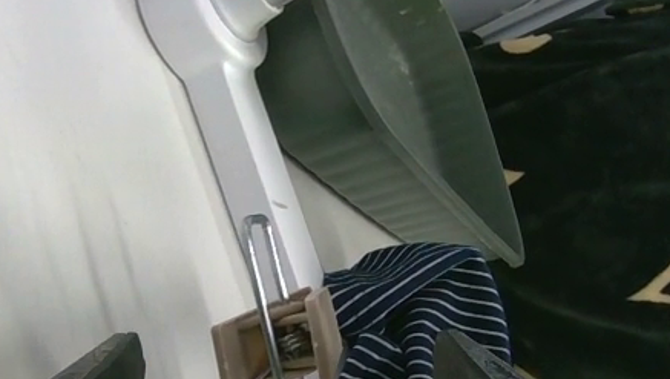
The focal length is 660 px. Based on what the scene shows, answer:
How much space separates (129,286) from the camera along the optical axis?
204 millimetres

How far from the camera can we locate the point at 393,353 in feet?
0.866

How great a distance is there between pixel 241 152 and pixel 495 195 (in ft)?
1.151

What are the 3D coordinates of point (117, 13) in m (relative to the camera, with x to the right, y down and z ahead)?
(-0.083, -0.067, 0.255)

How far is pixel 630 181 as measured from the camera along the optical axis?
58.4cm

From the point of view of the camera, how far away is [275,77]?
0.308m

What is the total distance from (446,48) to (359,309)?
408 mm

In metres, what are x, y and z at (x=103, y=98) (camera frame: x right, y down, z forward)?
(-0.080, -0.031, 0.229)

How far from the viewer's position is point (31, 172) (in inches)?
7.30

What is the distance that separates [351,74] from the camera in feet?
0.953

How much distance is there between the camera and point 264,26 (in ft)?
0.988

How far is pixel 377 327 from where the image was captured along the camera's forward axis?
276 millimetres

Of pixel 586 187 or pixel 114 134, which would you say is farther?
pixel 586 187

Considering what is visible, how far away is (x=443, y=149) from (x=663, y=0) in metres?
0.288

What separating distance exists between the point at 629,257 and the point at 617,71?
6.67 inches

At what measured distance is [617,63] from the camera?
62.5 centimetres

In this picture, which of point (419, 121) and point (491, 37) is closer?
point (419, 121)

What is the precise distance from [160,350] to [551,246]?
17.98 inches

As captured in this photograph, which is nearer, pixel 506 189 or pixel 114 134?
pixel 114 134

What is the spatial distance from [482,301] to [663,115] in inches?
15.59

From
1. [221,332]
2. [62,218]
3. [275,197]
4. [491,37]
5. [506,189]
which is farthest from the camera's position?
[491,37]

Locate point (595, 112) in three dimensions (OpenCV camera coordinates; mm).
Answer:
(230, -66, 610)

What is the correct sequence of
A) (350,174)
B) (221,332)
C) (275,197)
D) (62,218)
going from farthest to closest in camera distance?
(350,174), (275,197), (62,218), (221,332)
